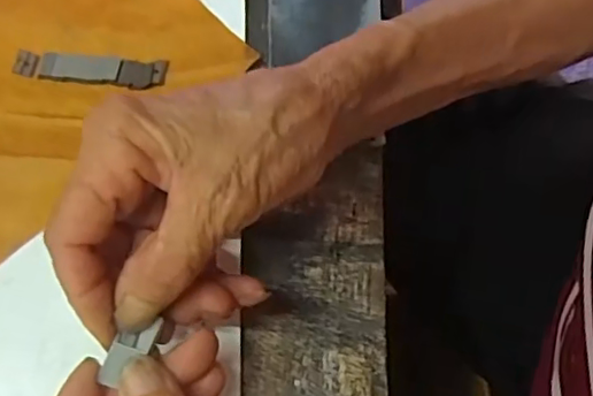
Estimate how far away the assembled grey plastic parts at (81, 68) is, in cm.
30.5
